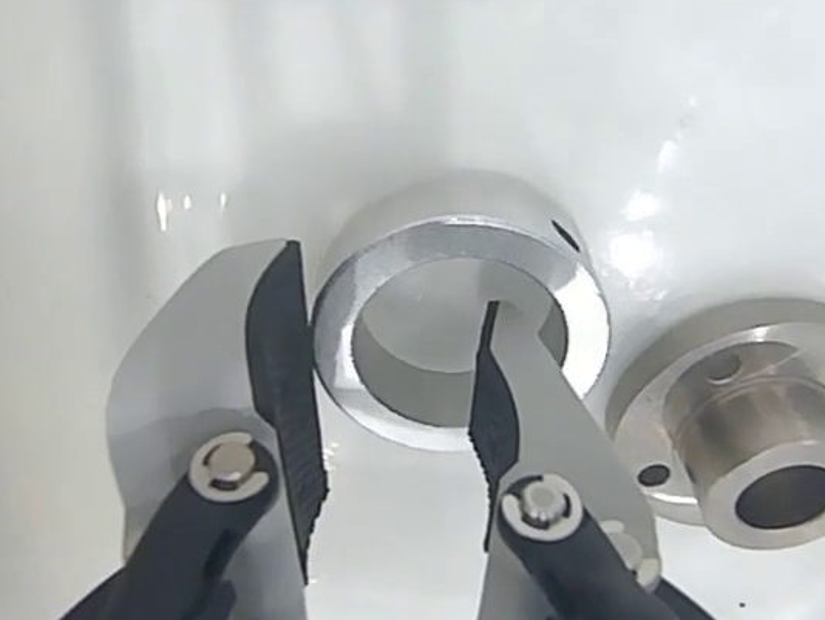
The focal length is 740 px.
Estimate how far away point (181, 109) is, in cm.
11.7
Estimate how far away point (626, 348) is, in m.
0.143
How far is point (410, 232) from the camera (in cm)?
11.7
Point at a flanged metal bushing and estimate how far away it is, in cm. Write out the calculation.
Position in the image: (760, 424)
Edge pixels: (704, 524), (801, 298)
Apparent size = √((801 − 704)² + (524 − 298)²) = 246 px
Actual size ≈ 4.6 cm
Distance from the camera = focal length × actual size ÷ apparent size = 740 × 4.6 ÷ 246 = 13.8 cm
